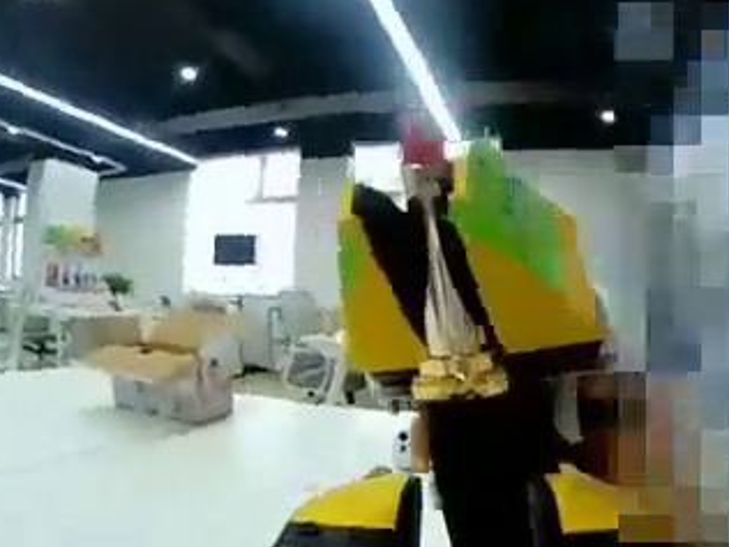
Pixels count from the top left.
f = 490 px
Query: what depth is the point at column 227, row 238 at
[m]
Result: The camera is 5.8 metres from the point at column 227, row 238.
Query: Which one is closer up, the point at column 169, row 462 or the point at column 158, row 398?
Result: The point at column 169, row 462 is in front.
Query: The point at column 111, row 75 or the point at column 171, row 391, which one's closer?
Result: The point at column 171, row 391 is closer to the camera.
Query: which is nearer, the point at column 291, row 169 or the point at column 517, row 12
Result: The closer one is the point at column 517, row 12.
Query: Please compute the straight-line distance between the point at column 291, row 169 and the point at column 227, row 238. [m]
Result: Best guess: 1.1 metres.
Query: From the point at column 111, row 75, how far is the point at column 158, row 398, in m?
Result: roughly 4.3 metres
